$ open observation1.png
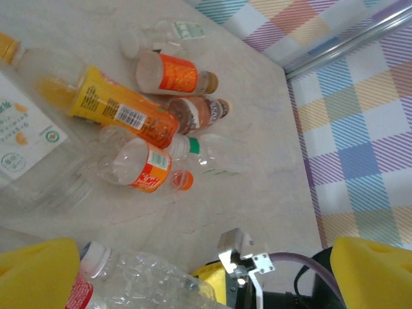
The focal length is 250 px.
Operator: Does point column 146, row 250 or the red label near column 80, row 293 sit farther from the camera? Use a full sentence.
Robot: Of the pair point column 146, row 250 and the red label near column 80, row 293, the one farther out is point column 146, row 250.
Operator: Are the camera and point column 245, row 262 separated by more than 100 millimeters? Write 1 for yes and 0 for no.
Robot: 1
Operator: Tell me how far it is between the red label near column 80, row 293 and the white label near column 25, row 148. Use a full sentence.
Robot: Measured in 3D, the distance from the red label near column 80, row 293 to the white label near column 25, row 148 is 131 millimeters.
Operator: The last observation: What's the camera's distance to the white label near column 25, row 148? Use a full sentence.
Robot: The camera sees the white label near column 25, row 148 at a depth of 215 millimeters.
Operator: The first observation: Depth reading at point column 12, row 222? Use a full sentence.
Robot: The camera depth at point column 12, row 222 is 235 millimeters.
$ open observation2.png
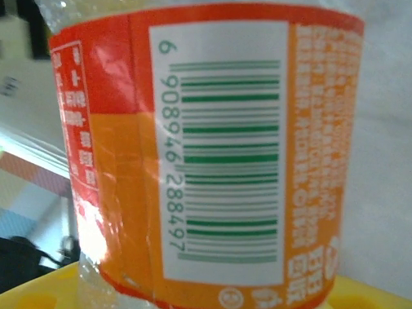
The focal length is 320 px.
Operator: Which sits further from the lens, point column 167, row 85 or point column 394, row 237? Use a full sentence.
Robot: Of point column 394, row 237 and point column 167, row 85, the more remote from the camera is point column 394, row 237.
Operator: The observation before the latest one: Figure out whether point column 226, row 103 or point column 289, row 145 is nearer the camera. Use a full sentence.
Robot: From the camera's viewpoint, the closer of point column 289, row 145 and point column 226, row 103 is point column 226, row 103.
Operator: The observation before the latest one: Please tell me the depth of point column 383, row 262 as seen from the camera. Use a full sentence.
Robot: The range from the camera to point column 383, row 262 is 69 millimeters.
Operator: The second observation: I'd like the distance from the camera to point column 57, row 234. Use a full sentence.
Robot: Point column 57, row 234 is at a depth of 620 millimeters.
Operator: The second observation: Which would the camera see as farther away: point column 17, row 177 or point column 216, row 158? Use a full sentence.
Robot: Given point column 17, row 177 and point column 216, row 158, the farther one from the lens is point column 17, row 177.
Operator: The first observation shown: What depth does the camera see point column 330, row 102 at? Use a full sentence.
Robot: The distance from the camera to point column 330, row 102 is 762 millimeters.
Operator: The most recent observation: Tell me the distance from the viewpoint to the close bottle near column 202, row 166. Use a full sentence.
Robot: Along the camera's viewing axis, the close bottle near column 202, row 166 is 53 millimeters out.
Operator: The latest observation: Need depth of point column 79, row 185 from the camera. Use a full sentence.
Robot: Judging by eye, point column 79, row 185 is 66 millimeters from the camera.
